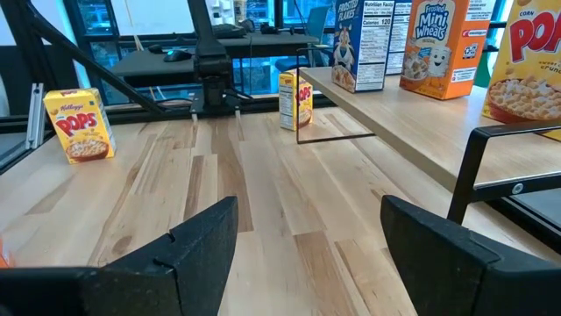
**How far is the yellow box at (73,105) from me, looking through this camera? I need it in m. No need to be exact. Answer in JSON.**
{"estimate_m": 0.47}

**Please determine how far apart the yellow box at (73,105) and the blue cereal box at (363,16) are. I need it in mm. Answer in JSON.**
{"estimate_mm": 475}

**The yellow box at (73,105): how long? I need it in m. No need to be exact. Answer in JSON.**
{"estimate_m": 0.13}

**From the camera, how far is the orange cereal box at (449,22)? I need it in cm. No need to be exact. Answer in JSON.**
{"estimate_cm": 29}

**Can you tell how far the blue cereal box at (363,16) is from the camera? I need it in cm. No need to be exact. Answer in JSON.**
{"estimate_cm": 31}

